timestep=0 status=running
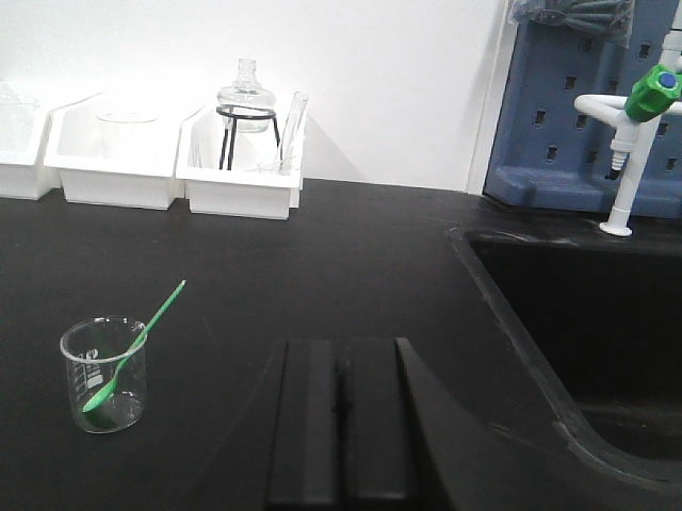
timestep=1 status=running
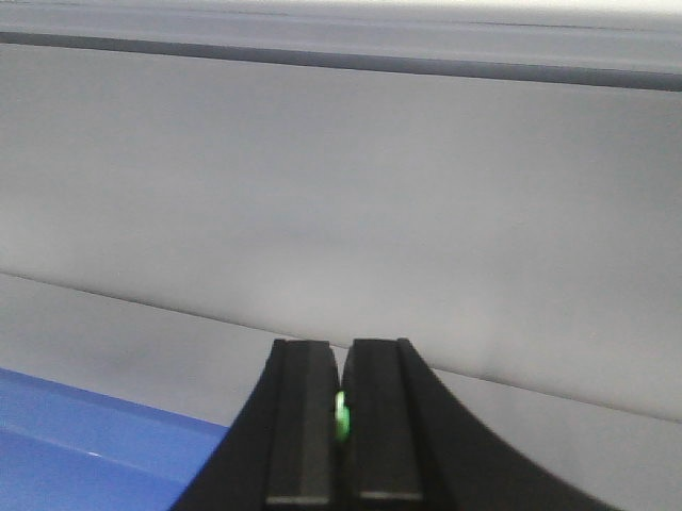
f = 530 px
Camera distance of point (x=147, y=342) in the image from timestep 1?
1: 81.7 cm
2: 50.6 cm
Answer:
2
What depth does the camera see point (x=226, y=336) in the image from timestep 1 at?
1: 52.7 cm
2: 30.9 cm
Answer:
1
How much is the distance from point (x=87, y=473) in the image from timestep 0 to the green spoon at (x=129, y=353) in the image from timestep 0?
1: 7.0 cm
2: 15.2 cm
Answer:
1
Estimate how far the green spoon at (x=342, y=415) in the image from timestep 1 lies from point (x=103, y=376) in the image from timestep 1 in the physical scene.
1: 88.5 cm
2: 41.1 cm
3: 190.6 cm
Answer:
2
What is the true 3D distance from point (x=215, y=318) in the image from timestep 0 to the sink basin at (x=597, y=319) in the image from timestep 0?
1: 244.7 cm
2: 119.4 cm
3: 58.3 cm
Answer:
3
